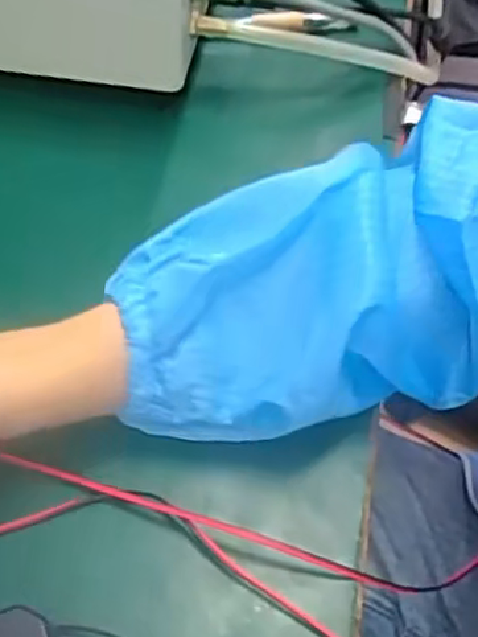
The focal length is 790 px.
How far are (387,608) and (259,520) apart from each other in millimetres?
152

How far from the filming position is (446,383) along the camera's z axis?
15.90 inches

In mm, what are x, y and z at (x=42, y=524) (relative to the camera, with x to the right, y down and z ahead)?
(-89, 93, 342)

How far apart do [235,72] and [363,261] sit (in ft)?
0.741

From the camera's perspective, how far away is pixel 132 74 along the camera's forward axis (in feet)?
1.521

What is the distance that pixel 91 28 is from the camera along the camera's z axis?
44.3cm

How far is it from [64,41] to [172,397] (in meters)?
0.222

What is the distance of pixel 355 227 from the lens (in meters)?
0.327

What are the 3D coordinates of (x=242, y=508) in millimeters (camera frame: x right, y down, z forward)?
(2, 88, 357)

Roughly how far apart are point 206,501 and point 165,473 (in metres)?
0.025

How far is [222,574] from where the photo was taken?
33.5cm

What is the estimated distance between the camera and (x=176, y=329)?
1.081 ft

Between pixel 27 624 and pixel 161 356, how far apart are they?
12.3 centimetres

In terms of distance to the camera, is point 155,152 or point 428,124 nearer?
point 428,124

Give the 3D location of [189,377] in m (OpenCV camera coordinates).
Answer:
(-0.021, 0.026, 0.337)

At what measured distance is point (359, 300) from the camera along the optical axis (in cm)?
32.1

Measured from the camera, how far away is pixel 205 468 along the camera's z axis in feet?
1.209

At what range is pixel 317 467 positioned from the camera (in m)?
0.369

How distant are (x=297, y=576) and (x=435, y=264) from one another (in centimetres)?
14.8
